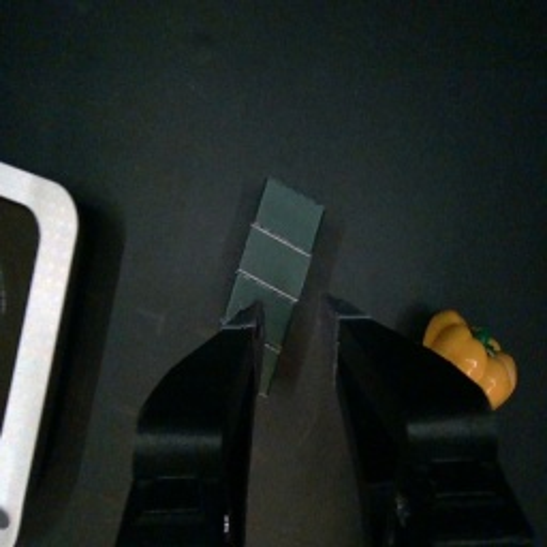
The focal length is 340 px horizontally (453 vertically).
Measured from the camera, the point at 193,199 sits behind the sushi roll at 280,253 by 38 millimetres.
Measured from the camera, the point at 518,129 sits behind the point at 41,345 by 32 millimetres.
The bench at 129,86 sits 223 millimetres from the camera.
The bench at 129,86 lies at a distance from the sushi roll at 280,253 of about 138 millimetres.
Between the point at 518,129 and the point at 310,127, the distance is 140 millimetres.
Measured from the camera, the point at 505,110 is 224 millimetres away.
